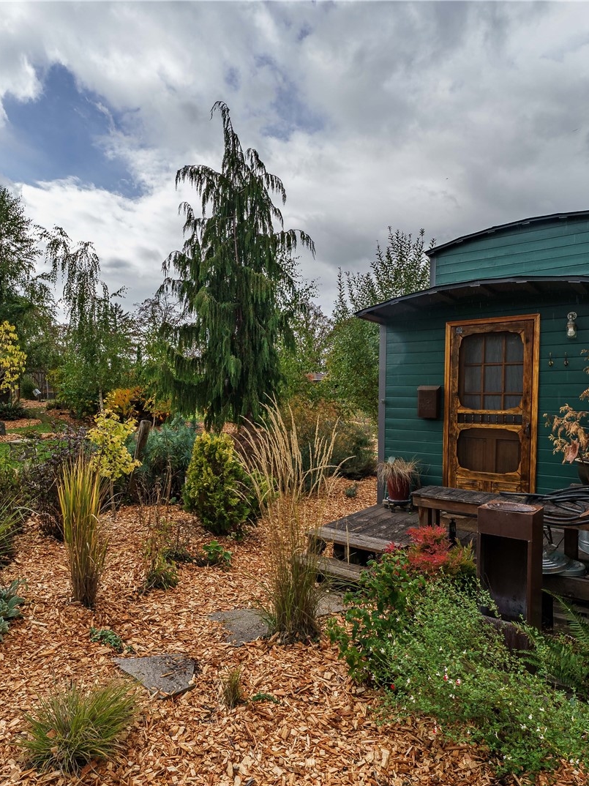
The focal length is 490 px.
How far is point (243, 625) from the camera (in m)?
2.934
